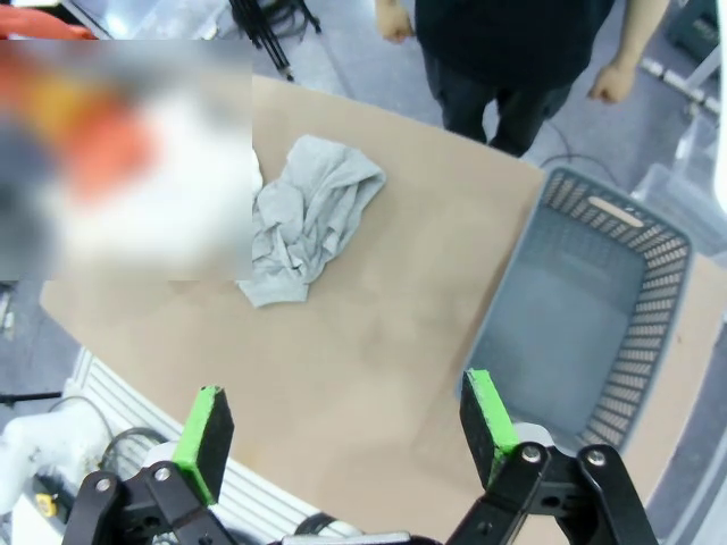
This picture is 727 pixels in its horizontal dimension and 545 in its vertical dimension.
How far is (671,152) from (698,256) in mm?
1251

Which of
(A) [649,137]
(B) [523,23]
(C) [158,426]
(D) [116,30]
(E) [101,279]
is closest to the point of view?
(B) [523,23]

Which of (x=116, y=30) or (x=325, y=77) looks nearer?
(x=325, y=77)

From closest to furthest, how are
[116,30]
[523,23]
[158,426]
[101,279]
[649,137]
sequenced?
[523,23] → [101,279] → [158,426] → [649,137] → [116,30]

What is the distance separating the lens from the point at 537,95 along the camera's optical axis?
716 mm

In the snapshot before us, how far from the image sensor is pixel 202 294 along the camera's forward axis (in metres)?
0.627

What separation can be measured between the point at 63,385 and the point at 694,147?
320.5 cm

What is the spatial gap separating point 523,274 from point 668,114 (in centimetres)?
157.1

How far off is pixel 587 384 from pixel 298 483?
1.458 ft

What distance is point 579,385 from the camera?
0.513 metres

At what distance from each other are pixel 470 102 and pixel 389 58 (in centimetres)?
94.0

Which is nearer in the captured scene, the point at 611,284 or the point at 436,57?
the point at 611,284

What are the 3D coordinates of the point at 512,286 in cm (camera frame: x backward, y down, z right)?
(-54.8, 0.4, 20.6)

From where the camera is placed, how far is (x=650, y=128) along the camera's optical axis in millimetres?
1369

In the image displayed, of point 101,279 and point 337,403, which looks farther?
point 101,279

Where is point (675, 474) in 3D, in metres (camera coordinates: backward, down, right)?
(-1.182, 0.759, 1.243)

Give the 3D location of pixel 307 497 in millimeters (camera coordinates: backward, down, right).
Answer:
(-559, 320, -85)

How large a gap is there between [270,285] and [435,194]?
0.890ft

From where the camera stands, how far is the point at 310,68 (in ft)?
5.379

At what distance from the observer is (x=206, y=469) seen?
0.336 ft

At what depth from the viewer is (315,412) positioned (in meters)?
0.573

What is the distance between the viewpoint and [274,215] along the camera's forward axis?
564mm

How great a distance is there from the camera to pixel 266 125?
649mm
